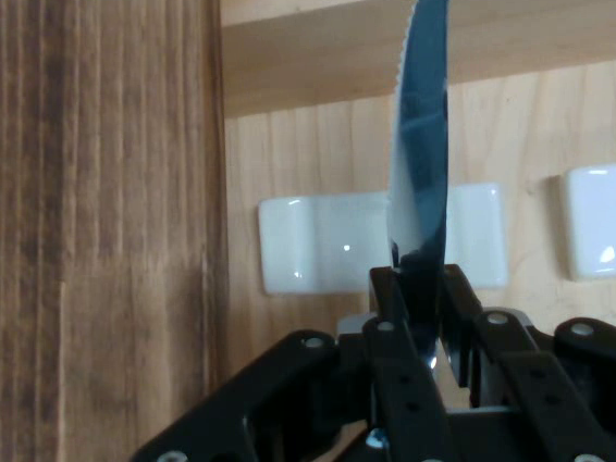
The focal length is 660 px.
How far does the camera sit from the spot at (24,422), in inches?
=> The depth is 7.9 inches.
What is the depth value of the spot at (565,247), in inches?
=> The camera is 10.4 inches from the spot at (565,247).
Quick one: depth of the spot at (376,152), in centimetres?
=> That's 29.3 centimetres.
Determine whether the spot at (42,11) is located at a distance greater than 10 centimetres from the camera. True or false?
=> true
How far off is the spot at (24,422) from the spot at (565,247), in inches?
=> Roughly 8.1 inches in a straight line.
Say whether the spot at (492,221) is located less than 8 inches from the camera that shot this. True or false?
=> false
